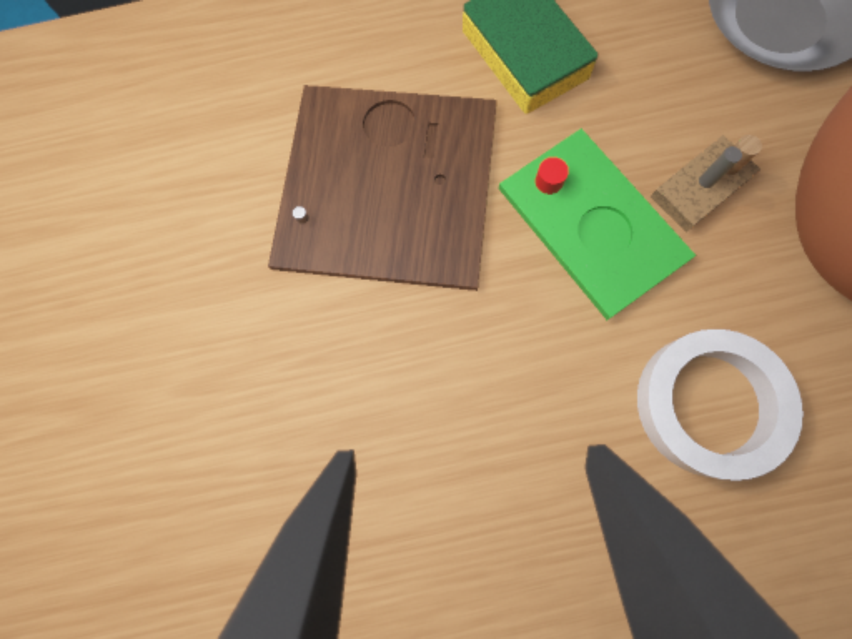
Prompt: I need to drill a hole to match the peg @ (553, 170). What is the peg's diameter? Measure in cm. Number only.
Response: 2.4

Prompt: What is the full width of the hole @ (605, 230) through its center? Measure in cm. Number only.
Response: 4.5

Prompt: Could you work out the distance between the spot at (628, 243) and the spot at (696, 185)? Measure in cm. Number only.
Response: 7.4

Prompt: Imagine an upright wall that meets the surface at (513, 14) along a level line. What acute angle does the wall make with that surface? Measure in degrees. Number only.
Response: 90

